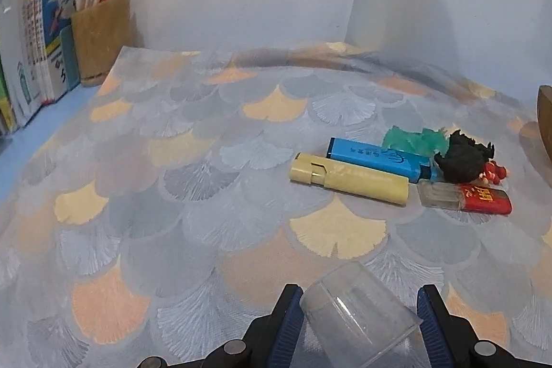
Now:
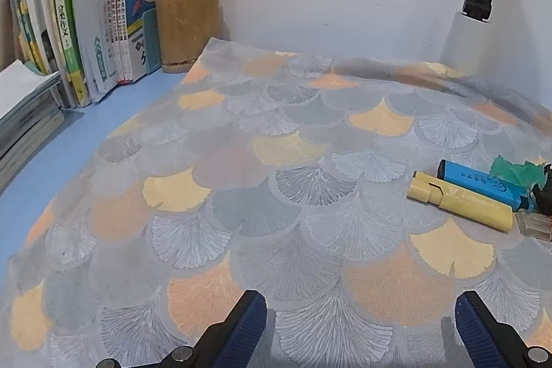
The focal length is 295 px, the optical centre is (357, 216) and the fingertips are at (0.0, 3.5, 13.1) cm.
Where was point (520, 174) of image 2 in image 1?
[415, 142]
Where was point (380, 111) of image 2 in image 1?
[274, 97]
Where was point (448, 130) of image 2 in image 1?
[343, 108]
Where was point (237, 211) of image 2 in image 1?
[128, 215]
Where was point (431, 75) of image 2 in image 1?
[331, 55]
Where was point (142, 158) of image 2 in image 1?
[56, 176]
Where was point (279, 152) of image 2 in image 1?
[170, 152]
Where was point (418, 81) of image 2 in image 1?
[317, 62]
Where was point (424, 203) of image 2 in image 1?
[308, 185]
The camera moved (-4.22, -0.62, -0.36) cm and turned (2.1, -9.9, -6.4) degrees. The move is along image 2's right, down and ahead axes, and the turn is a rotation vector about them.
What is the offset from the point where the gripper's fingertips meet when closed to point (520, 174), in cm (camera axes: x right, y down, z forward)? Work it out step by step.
Match in image 1: (415, 142)
Lens distortion: too large to triangulate
Depth ≈ 20.1 cm
Right of the camera ≈ 12.5 cm
Down from the camera ≈ -3.2 cm
Offset = (right, down, depth) − fingertips = (12.5, -3.2, 20.1) − (0.0, 3.5, 13.1) = (12.5, -6.7, 7.0) cm
If I closed now, would that point be between the fingertips? no
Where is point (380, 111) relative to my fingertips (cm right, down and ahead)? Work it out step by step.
Match in image 1: (274, 97)
Lens distortion: too large to triangulate
Depth ≈ 26.8 cm
Right of the camera ≈ 2.2 cm
Down from the camera ≈ -10.0 cm
Offset = (right, down, depth) − fingertips = (2.2, -10.0, 26.8) − (0.0, 3.5, 13.1) = (2.2, -13.5, 13.7) cm
If I closed now, would that point be between the fingertips? no
